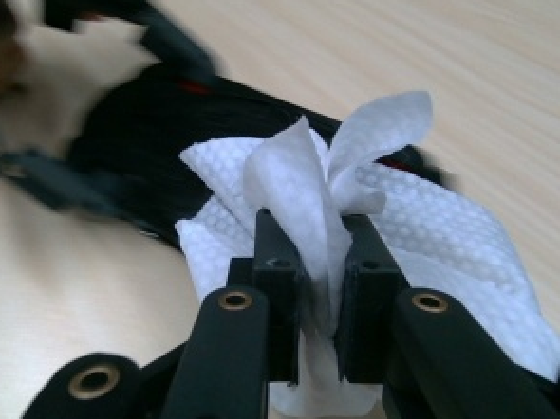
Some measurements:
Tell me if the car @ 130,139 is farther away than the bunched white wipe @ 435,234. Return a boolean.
true
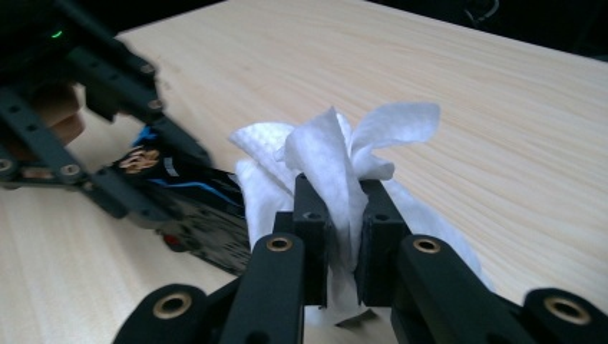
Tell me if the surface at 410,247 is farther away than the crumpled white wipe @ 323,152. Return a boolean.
false
